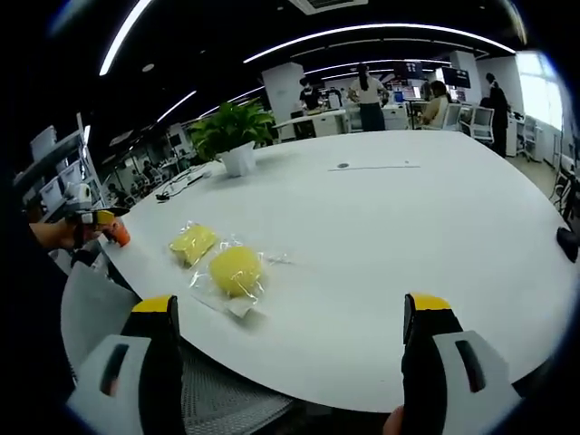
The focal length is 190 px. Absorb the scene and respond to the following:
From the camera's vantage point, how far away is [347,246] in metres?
0.293

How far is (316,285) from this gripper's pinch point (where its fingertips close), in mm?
124

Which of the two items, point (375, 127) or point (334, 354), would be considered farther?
point (375, 127)

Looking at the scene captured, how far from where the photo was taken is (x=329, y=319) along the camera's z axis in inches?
7.59

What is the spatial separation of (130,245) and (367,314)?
31.67 inches

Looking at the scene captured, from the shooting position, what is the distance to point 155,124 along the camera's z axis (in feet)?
14.506

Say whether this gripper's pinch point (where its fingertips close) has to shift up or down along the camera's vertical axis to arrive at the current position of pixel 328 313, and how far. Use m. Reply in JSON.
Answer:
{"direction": "down", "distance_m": 0.061}

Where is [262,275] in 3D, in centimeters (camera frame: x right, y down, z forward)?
(-4.5, 9.5, 28.2)

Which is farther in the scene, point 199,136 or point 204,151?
point 204,151

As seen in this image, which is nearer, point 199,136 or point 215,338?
point 215,338

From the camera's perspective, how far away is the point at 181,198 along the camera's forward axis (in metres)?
0.867

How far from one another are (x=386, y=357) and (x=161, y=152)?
6649 mm

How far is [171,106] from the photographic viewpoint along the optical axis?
417.5 cm

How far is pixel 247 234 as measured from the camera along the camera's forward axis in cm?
40.1

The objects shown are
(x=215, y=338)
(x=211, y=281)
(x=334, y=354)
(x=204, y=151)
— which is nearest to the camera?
(x=334, y=354)

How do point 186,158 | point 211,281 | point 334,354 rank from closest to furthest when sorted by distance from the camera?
point 334,354
point 211,281
point 186,158

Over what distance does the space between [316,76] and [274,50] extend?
98.11 inches

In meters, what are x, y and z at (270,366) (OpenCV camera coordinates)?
(-0.022, 0.161, 0.154)

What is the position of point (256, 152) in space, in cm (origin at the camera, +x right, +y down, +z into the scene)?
(-25.6, -46.1, 135.8)

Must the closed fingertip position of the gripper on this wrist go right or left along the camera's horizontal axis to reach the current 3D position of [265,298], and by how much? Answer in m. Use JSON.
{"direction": "left", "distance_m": 0.046}

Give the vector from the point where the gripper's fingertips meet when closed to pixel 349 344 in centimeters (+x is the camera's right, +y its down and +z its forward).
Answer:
(4.9, 8.0, 3.0)

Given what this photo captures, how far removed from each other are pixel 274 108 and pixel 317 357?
18.847 feet

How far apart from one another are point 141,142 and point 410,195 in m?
6.633

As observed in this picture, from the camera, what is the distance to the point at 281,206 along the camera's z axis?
478mm

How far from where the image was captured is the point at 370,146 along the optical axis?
31.16 inches

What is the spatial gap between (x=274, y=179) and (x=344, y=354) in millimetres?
606

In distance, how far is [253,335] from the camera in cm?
19.3
